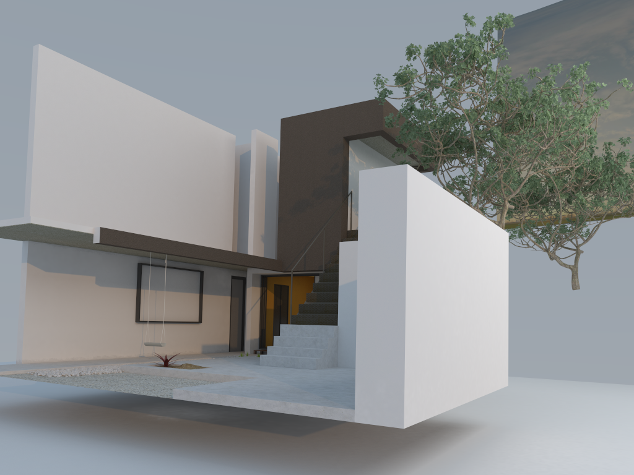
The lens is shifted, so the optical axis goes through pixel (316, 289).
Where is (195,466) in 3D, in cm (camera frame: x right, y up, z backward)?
(-128, -188, -578)

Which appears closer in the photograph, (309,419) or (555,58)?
(309,419)

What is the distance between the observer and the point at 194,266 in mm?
13312

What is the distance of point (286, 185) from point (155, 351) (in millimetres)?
4930

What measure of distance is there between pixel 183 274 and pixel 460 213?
8.24m

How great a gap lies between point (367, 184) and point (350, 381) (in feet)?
10.6

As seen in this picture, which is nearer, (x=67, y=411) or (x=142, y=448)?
(x=142, y=448)

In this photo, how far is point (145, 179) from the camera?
12.1m

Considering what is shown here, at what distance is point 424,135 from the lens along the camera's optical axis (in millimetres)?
10306

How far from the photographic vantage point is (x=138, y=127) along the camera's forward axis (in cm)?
1191

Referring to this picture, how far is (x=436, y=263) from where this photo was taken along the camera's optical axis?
5588mm

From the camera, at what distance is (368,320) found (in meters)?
5.03

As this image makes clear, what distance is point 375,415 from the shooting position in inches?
194

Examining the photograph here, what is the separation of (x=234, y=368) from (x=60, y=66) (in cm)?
668

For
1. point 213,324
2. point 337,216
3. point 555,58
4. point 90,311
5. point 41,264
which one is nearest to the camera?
point 41,264

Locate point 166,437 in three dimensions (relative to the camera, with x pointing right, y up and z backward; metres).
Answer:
(-1.97, -1.94, -7.14)

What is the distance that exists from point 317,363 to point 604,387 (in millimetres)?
9188

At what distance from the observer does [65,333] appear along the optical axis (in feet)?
34.0

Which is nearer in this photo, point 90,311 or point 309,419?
point 309,419

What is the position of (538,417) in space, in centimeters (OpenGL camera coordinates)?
(378, -220, -933)

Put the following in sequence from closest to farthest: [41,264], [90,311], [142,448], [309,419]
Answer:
1. [142,448]
2. [309,419]
3. [41,264]
4. [90,311]

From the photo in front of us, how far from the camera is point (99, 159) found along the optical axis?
11049 mm

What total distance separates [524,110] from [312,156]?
204 inches
